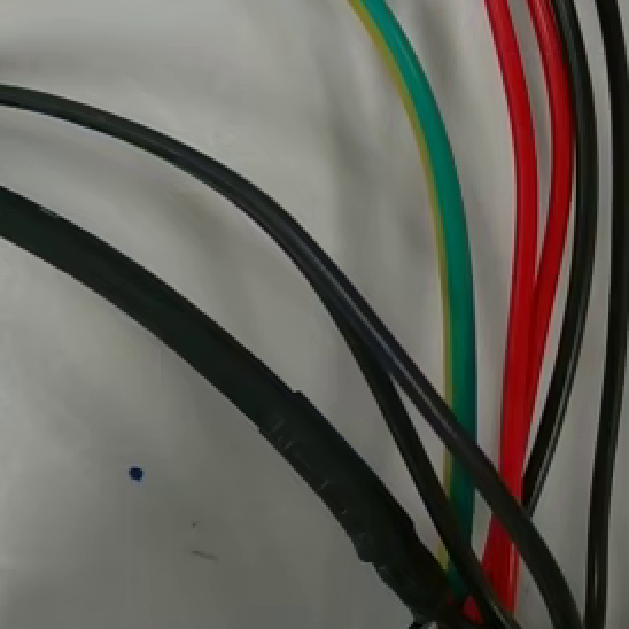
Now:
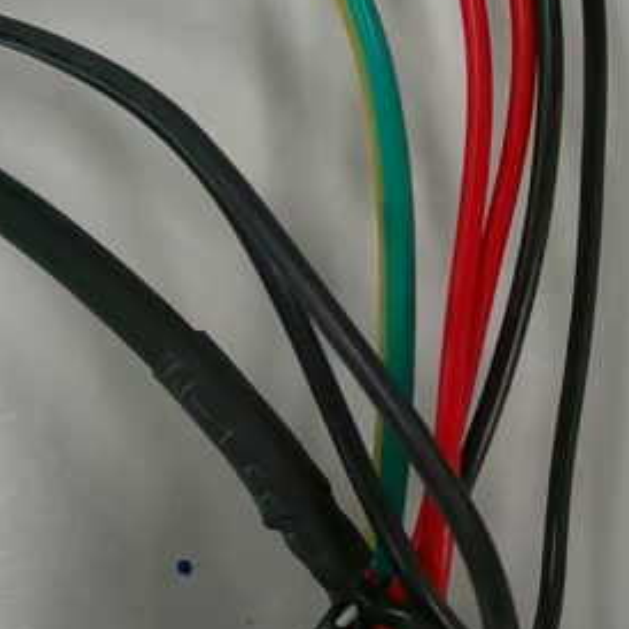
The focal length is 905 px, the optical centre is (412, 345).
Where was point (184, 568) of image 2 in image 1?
[135, 474]
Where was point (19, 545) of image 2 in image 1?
out of view
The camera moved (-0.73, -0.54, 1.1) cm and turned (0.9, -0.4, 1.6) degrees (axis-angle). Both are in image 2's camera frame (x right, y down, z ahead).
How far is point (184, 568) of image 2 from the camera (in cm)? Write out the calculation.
Match in image 1: (135, 474)
Lens distortion: small
With the camera's turn undone = (135, 474) rotated by (-0.9, 0.4, -1.6) degrees = (145, 496)
Shift in y = 496 − 568 = -72 px
Pixels from centre = 496 − 345 = 151 px
Depth = (focal length × move down − pixels from centre × move ahead) ÷ shift = (905 × (-0.54) − 151 × 1.1) ÷ (-72) = (-488.7 − 166.1) ÷ (-72) = -654.8 ÷ (-72) = 9.1 cm
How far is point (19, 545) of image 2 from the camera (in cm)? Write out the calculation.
Match in image 1: out of view, so can't triangulate
Depth by eye ≈ 9.4 cm
